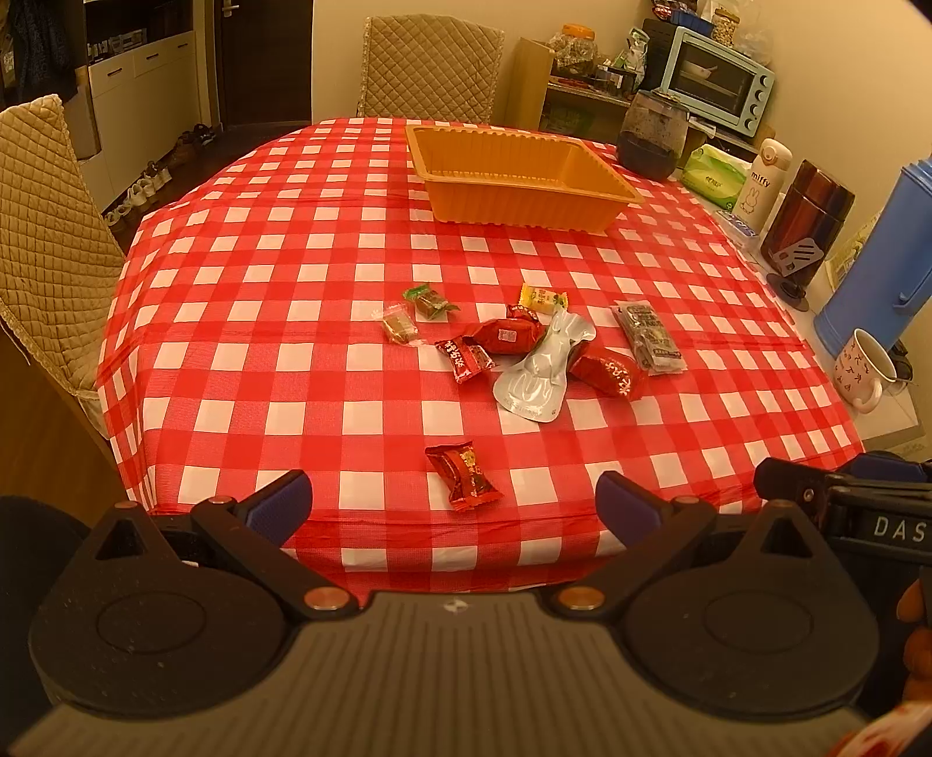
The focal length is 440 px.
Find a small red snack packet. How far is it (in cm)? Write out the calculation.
Location: (454, 461)
Edge pixels: (449, 445), (478, 504)
Size in pixels = sqrt((478 - 449)^2 + (504 - 445)^2) = 66 px
Real size ≈ 4.2 cm
Distance from the camera = focal length * real size / size in pixels = 440 * 4.2 / 66 = 28.0 cm
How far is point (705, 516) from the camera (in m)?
0.081
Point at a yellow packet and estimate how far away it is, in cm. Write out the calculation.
Location: (535, 298)
Edge pixels: (520, 294), (567, 306)
Size in pixels = sqrt((567 - 520)^2 + (306 - 294)^2) = 49 px
Real size ≈ 4.6 cm
Distance from the camera = focal length * real size / size in pixels = 440 * 4.6 / 49 = 41.3 cm
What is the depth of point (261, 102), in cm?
257.6
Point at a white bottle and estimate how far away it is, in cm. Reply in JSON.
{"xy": [762, 187], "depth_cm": 57.1}
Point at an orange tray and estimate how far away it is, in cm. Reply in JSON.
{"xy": [529, 193], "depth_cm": 44.4}
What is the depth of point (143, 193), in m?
1.810
